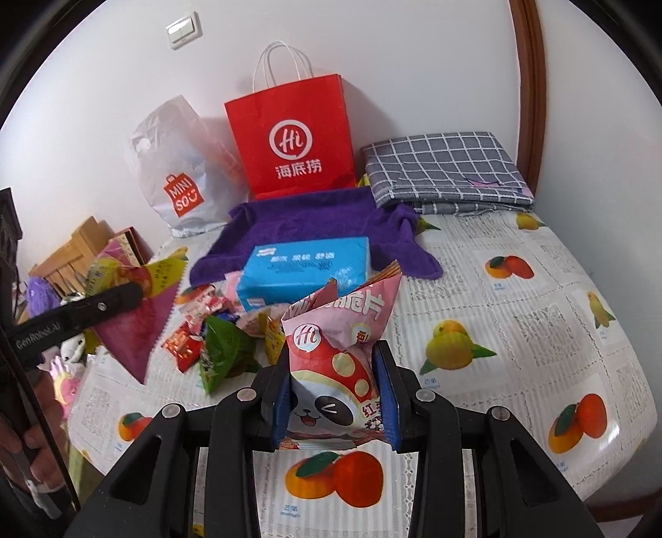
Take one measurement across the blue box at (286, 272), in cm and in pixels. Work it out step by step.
True size ≈ 15.5 cm
Endpoints: (240, 280), (369, 260)
Apparent size = √((369 − 240)² + (280 − 260)²) = 131 px
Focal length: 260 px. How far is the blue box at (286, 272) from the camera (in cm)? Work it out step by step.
Distance = focal length × true size / apparent size = 260 × 15.5 / 131 = 30.8 cm
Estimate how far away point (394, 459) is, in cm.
17.4
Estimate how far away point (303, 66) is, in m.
0.40
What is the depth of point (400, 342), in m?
0.26
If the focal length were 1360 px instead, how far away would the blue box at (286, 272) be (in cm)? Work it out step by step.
Distance = focal length × true size / apparent size = 1360 × 15.5 / 131 = 160.9 cm
